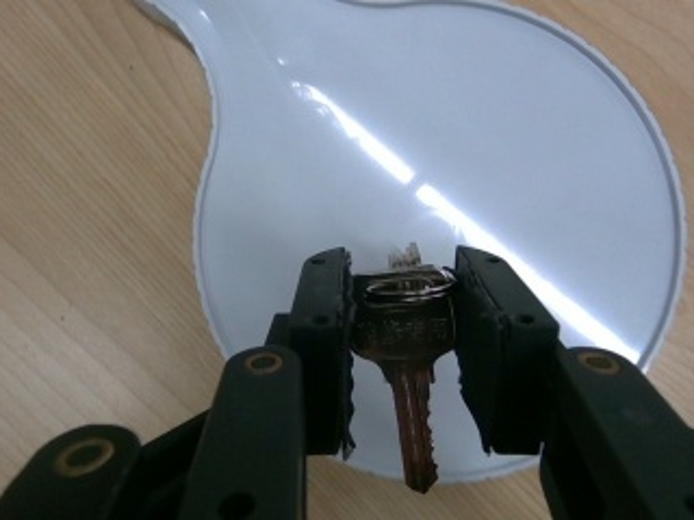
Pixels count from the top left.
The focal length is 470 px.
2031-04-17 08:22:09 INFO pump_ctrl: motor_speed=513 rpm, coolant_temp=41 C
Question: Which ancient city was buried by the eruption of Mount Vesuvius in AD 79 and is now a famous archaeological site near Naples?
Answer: The city was Pompeii.

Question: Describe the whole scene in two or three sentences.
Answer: A black gripper holds a key with a metal ring between its two jaws, with the key's blade pointing toward the bottom of the picture. Behind it is a glossy, pale, rounded object with a narrower extension at the upper left, lying on a light wooden surface. A bright streak of light reflects off the pale object.

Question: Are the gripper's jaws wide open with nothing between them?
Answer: No, they're holding something.

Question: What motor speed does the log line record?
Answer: 513 rpm

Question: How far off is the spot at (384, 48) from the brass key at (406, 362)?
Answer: 12.4cm.

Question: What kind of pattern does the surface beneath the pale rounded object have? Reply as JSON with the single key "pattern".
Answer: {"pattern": "wood grain"}

